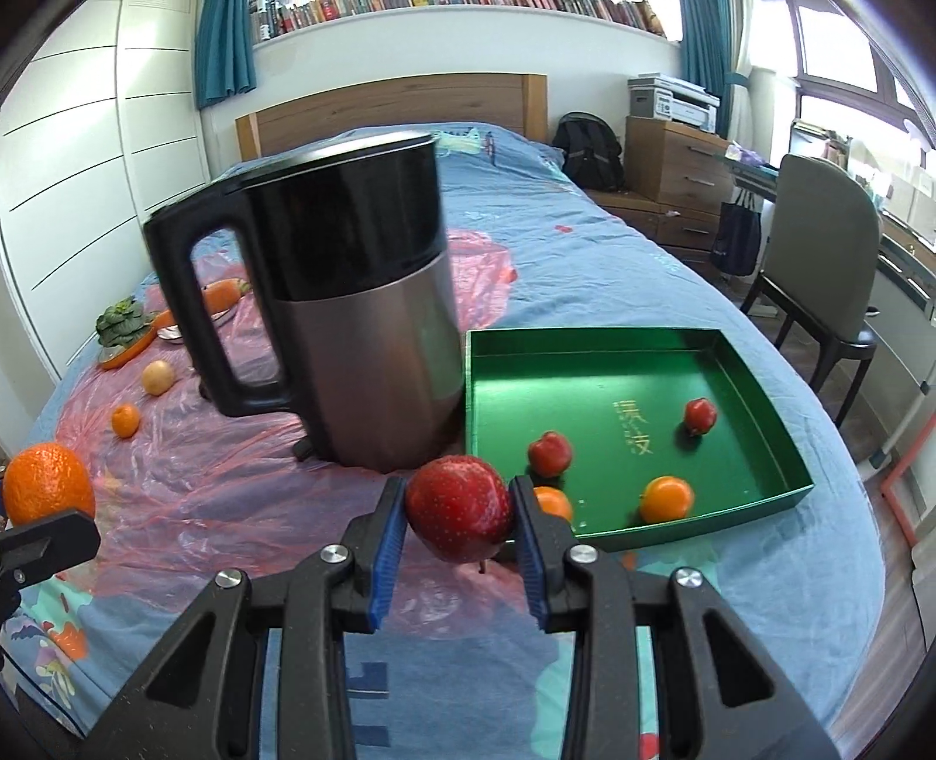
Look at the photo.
Give three numbers, x, y, z, in centimetres: the position of the red apple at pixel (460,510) relative to the camera, with axes x right, y down, z forward. (0.1, 3.3, 9.6)
